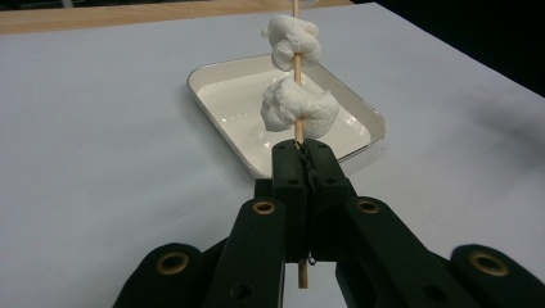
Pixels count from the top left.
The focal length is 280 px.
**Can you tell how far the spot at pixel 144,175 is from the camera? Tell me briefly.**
Close to 19.8 cm.

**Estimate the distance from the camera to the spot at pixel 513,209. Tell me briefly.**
Estimated at 24.7 cm.

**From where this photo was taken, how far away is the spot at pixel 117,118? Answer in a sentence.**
The spot at pixel 117,118 sits about 22.7 cm away.

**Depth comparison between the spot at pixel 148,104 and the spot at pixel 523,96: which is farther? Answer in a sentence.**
That would be the spot at pixel 523,96.

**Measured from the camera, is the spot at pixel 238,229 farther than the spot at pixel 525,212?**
no

